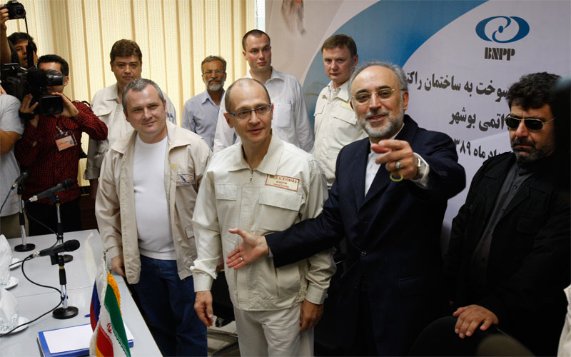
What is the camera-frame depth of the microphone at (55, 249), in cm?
186.8
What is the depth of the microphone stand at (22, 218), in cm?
267.6
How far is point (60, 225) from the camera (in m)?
2.265
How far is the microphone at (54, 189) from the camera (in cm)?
231.6
